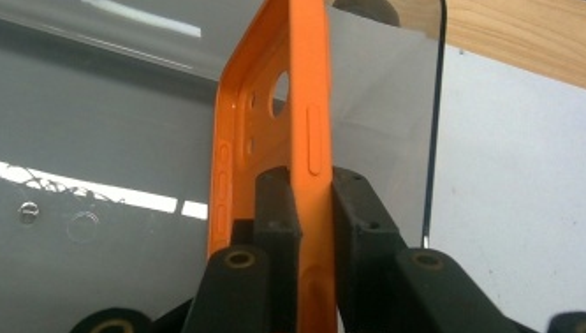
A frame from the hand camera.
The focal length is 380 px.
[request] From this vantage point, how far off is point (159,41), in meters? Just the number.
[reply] 0.186
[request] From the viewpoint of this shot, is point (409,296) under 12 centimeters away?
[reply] yes
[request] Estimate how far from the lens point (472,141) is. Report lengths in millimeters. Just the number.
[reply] 217
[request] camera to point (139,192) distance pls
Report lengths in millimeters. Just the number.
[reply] 163
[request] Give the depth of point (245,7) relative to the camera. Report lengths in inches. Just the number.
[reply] 8.0
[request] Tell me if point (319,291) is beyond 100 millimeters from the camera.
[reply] no
